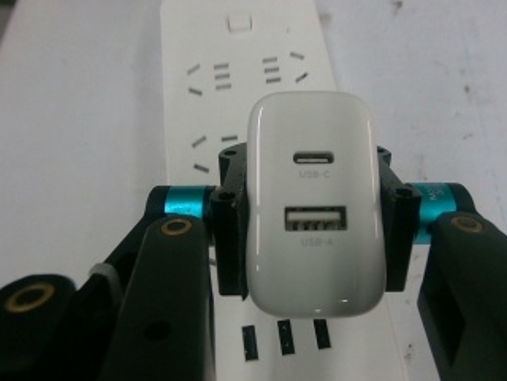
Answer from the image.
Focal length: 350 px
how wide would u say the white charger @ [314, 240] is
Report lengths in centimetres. 3 cm
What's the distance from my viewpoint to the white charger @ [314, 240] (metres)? 0.09 m
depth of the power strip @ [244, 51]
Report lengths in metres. 0.18 m
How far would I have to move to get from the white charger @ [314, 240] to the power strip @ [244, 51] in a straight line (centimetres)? 13 cm
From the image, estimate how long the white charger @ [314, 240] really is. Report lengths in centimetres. 6 cm
